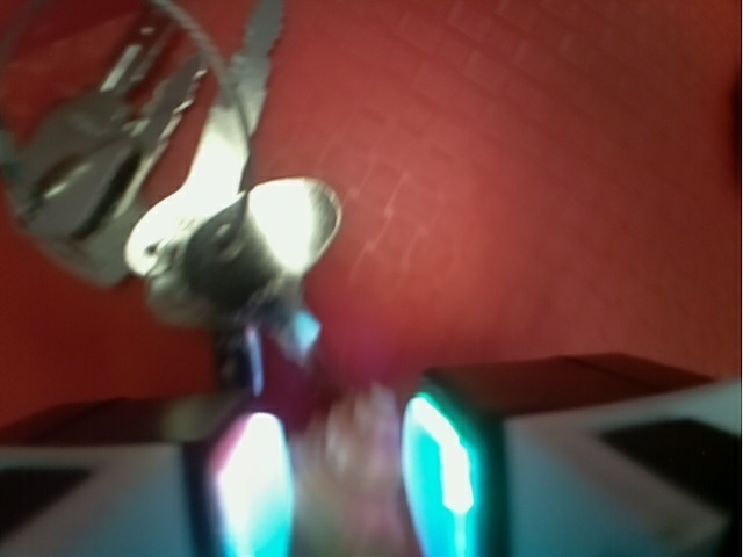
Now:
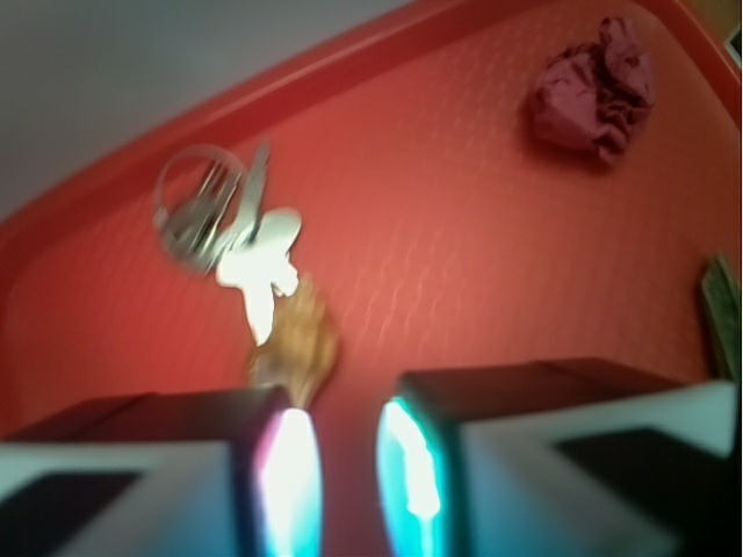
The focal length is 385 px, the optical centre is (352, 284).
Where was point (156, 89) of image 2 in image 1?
out of view
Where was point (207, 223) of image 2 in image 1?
[115, 180]
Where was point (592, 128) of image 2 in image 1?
out of view
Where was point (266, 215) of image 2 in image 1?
[262, 187]
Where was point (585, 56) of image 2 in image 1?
out of view
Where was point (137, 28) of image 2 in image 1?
out of view
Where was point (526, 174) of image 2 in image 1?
[724, 210]
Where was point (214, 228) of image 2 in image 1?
[130, 194]
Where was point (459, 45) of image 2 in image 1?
out of view
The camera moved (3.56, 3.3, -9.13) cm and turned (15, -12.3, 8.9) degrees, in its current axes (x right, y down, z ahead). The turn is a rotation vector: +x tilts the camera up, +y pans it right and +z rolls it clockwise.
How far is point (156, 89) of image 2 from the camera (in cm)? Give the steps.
Same point in image 1: out of view, so can't triangulate
Depth by eye ≈ 15.8 cm
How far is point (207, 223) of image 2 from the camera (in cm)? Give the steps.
Same point in image 1: (115, 180)
Lens distortion: too large to triangulate
Depth by eye ≈ 17.0 cm
